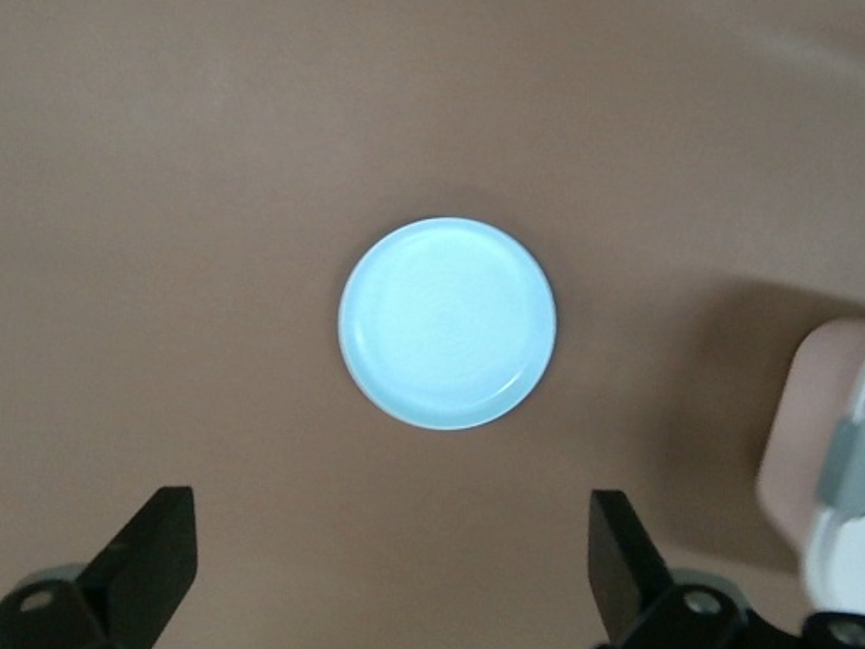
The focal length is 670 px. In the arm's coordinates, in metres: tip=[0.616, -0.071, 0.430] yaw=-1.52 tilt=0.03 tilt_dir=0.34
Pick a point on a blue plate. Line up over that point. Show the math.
Blue plate: at (449, 302)
Going straight down, the gripper lands at: (427, 315)
Gap right in the picture: about 0.021 m
Gap up in the picture: about 0.011 m
Picture right, in the arm's axes = (cos(yaw), sin(yaw)) = (cos(-1.52), sin(-1.52)) = (0.051, -0.999)
Picture up, in the arm's axes = (-sin(yaw), cos(yaw)) = (0.999, 0.051)
Move = gap right * picture right + gap up * picture up = 0.021 * (0.051, -0.999) + 0.011 * (0.999, 0.051) = (0.012, -0.020) m
New position = tip + move = (0.616, -0.071) + (0.012, -0.020) = (0.628, -0.091) m
Length of the move = sqrt(0.012^2 + (-0.020)^2) = 0.023 m
Lined up before moving (within 0.02 m)? 0.023 >= 0.02, so no
